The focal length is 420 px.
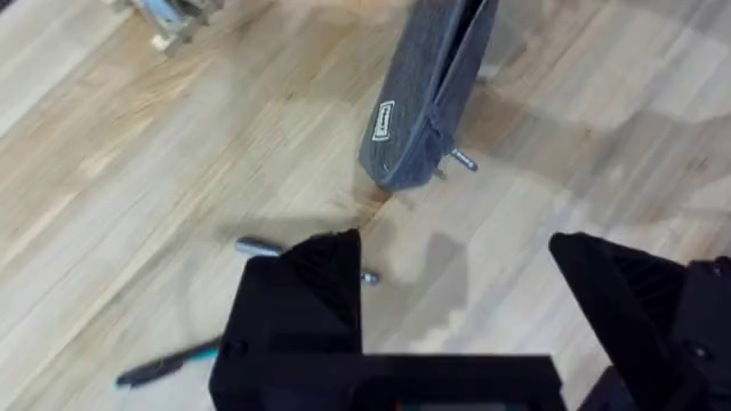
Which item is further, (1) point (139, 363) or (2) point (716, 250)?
(2) point (716, 250)

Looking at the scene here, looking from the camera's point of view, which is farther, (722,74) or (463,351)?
(722,74)

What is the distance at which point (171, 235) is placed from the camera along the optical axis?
40.2cm

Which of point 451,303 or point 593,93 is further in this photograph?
point 593,93

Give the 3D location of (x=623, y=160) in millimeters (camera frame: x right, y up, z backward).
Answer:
(289, 55, -461)

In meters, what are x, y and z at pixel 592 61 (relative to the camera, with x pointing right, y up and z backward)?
(0.260, 0.168, -0.470)

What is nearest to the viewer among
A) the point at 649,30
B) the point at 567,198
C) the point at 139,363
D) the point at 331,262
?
the point at 331,262

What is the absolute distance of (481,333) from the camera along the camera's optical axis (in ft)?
1.390

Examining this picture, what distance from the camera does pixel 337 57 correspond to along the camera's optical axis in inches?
17.22

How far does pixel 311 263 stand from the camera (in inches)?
5.61

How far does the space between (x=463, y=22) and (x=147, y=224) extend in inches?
13.46

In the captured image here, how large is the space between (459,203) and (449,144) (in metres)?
0.066

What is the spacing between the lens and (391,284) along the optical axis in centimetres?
42.0

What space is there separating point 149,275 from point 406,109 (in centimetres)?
28.7

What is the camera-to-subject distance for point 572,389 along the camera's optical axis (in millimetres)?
427

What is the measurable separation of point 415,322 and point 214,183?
0.244 meters

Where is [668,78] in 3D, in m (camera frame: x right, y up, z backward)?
(0.353, 0.151, -0.478)

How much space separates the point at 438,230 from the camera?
0.430m

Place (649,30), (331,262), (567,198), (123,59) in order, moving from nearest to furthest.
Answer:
1. (331,262)
2. (123,59)
3. (567,198)
4. (649,30)

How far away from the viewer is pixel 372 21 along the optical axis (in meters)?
0.446

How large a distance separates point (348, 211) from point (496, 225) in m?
0.156

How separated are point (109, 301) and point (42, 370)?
8.2 cm

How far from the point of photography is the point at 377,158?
39.2 cm
